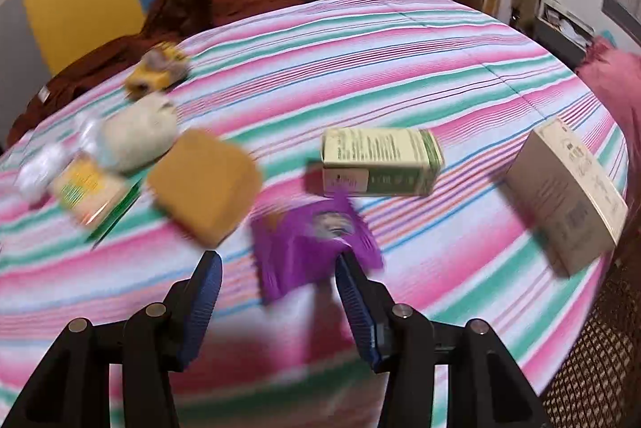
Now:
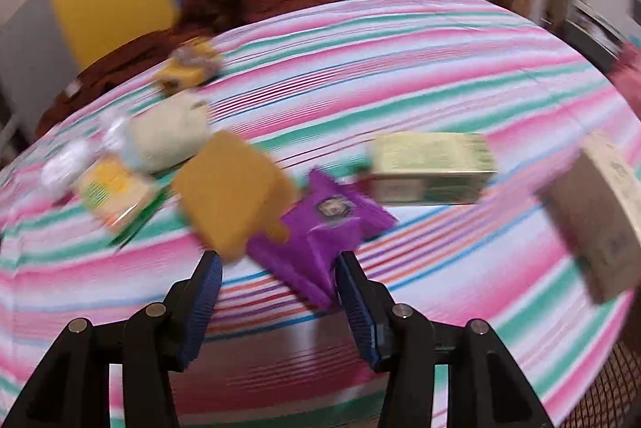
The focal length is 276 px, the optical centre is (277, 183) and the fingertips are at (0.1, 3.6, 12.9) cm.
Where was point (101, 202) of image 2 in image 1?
[77, 202]
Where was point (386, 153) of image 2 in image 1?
[337, 146]
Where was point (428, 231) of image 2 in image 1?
[374, 218]
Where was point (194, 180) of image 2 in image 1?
[167, 175]
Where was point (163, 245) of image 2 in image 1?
[139, 239]
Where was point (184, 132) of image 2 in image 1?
[154, 132]
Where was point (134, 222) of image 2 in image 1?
[108, 219]
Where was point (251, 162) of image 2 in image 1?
[222, 156]
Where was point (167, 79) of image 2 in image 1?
[137, 82]
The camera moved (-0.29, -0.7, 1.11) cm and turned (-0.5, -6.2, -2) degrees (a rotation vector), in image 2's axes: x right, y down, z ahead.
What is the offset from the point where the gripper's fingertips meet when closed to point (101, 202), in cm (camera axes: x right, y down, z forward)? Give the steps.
In image 1: (77, 202)
Lens distortion: too large to triangulate
Depth by eye ≈ 17.7 cm
Right of the camera ≈ -13.3 cm
Down from the camera ≈ 1.5 cm
From the fingertips = (right, down, depth) − fingertips = (-13.3, 1.5, 17.7) − (0.1, 3.6, 12.9) = (-13.4, -2.1, 4.8) cm
Would the fingertips close on that exact spot? no
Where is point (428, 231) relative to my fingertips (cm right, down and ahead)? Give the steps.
In image 1: (374, 218)
Lens distortion: too large to triangulate
Depth by eye ≈ 13.5 cm
Right of the camera ≈ 8.4 cm
Down from the camera ≈ 2.7 cm
From the fingertips = (right, down, depth) − fingertips = (8.4, 2.7, 13.5) − (0.1, 3.6, 12.9) = (8.3, -0.9, 0.6) cm
Would the fingertips close on that exact spot? no
